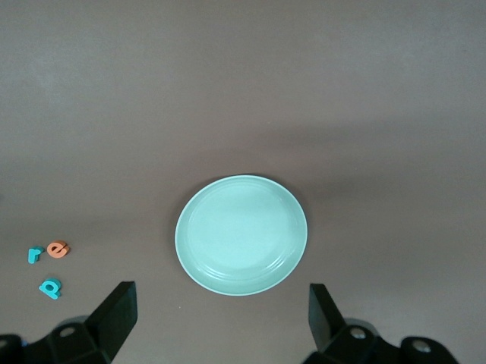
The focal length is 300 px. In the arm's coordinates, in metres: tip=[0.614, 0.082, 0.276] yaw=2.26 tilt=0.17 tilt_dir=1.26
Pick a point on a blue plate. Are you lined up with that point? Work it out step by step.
Blue plate: pixel (241, 227)
Where the gripper would land: (217, 179)
Error right in the picture ≈ 0.034 m
Error up in the picture ≈ -0.084 m
Picture right, in the arm's axes = (cos(yaw), sin(yaw)) = (cos(2.26), sin(2.26)) = (-0.636, 0.772)
Picture up, in the arm's axes = (-sin(yaw), cos(yaw)) = (-0.772, -0.636)
Move = error right × picture right + error up × picture up = 0.034 × (-0.636, 0.772) + (-0.084) × (-0.772, -0.636) = (0.043, 0.080) m
Target = tip + move = (0.614, 0.082) + (0.043, 0.080) = (0.657, 0.162) m
Distance to move = √(0.043² + 0.080²) = 0.091 m
Lined up (within 0.02 m)? 0.091 ≥ 0.02, so no
